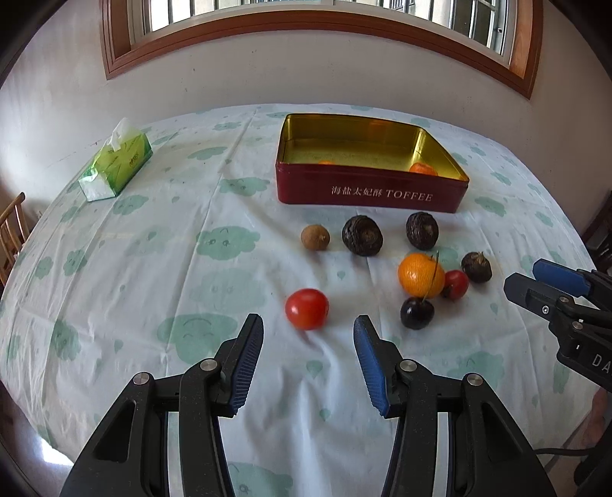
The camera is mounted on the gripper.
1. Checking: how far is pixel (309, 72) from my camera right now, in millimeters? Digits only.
520
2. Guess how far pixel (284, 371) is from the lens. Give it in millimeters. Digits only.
151
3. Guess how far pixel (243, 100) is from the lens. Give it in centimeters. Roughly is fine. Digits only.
58
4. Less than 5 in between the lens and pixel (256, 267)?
no
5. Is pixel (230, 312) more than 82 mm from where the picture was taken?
yes
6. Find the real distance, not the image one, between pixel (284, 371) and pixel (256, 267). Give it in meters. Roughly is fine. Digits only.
0.09
